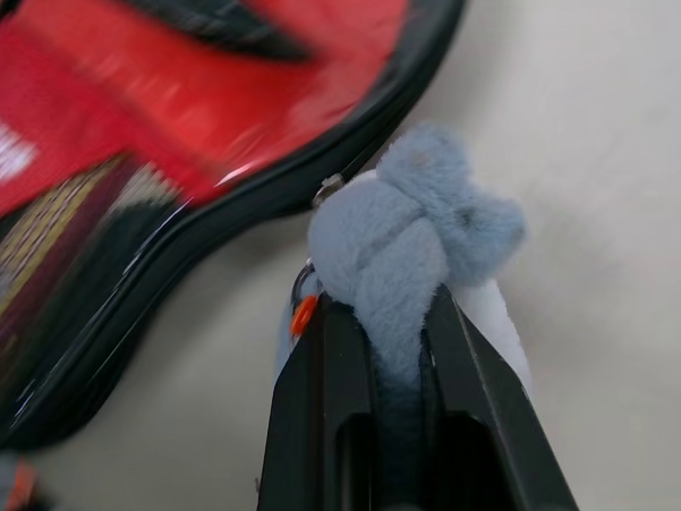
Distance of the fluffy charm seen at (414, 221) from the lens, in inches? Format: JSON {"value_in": 3}
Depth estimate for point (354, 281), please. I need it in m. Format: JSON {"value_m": 0.08}
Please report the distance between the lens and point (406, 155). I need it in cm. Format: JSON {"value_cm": 8}
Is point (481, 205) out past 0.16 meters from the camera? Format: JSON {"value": false}
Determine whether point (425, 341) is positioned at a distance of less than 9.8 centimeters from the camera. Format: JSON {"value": true}
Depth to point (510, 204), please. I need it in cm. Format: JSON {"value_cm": 9}
